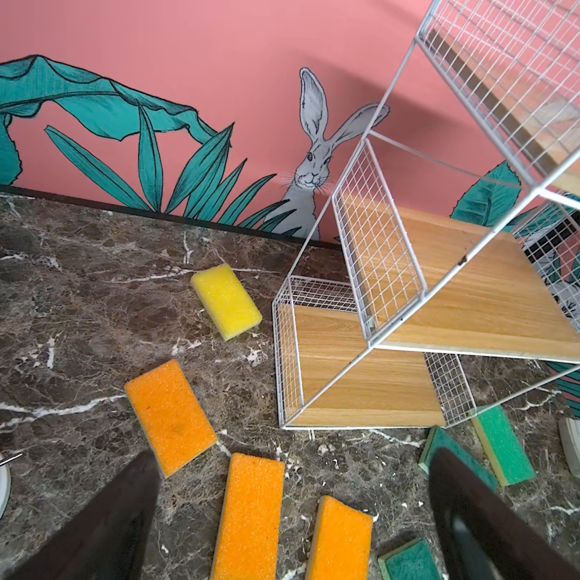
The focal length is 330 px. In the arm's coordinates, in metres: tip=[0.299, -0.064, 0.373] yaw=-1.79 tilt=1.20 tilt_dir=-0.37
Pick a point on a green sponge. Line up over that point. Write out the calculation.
Green sponge: at (408, 562)
Going straight down, the gripper lands at: (171, 547)
Gap right in the picture ≈ 0.288 m
Gap up in the picture ≈ -0.011 m
Picture right, in the arm's axes = (cos(yaw), sin(yaw)) = (cos(-1.79), sin(-1.79)) = (-0.217, -0.976)
Picture up, in the arm's axes = (-sin(yaw), cos(yaw)) = (0.976, -0.217)
Move = gap right × picture right + gap up × picture up = 0.288 × (-0.217, -0.976) + (-0.011) × (0.976, -0.217) = (-0.073, -0.279) m
New position = tip + move = (0.299, -0.064) + (-0.073, -0.279) = (0.226, -0.343) m
Length of the move = √((-0.073)² + (-0.279)²) = 0.288 m
Already lined up (within 0.02 m)? 0.288 ≥ 0.02, so no
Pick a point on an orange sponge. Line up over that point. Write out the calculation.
Orange sponge: at (180, 431)
Going straight down, the gripper lands at: (171, 547)
Gap right in the picture ≈ -0.016 m (measured in the arm's xy plane; from this camera angle, the point appears right of the landing spot)
Gap up in the picture ≈ 0.104 m
Picture right, in the arm's axes = (cos(yaw), sin(yaw)) = (cos(-1.79), sin(-1.79)) = (-0.217, -0.976)
Picture up, in the arm's axes = (-sin(yaw), cos(yaw)) = (0.976, -0.217)
Move = gap right × picture right + gap up × picture up = -0.016 × (-0.217, -0.976) + 0.104 × (0.976, -0.217) = (0.105, -0.007) m
New position = tip + move = (0.299, -0.064) + (0.105, -0.007) = (0.404, -0.071) m
Length of the move = √(0.105² + (-0.007)²) = 0.105 m
Already lined up (within 0.02 m)? 0.105 ≥ 0.02, so no
